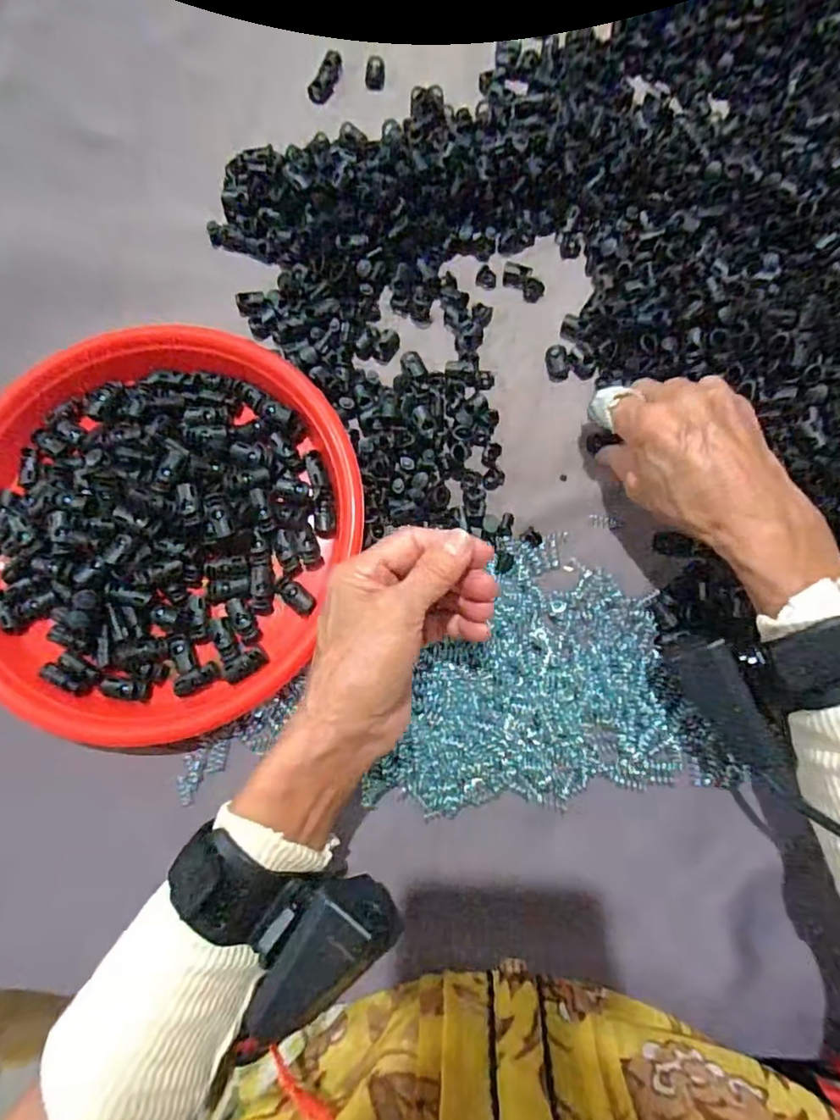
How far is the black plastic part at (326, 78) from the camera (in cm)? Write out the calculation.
Endpoints: (339, 53), (312, 103)
True size ≈ 4.4 cm
Apparent size = sqrt((339 - 312)^2 + (103 - 53)^2) = 57 px
Focal length ≈ 560 px
Distance = focal length * true size / apparent size = 560 * 4.4 / 57 = 43.2 cm
